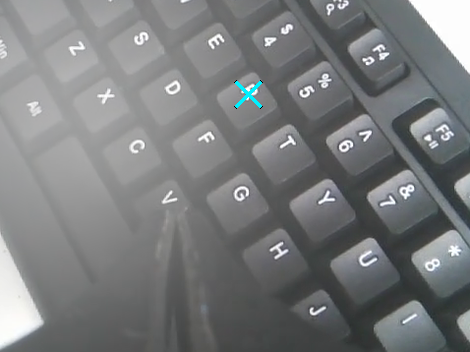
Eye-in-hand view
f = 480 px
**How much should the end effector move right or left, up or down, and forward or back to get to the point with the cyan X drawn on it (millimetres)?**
Estimate: 23 mm to the right, 34 mm up and 39 mm forward.

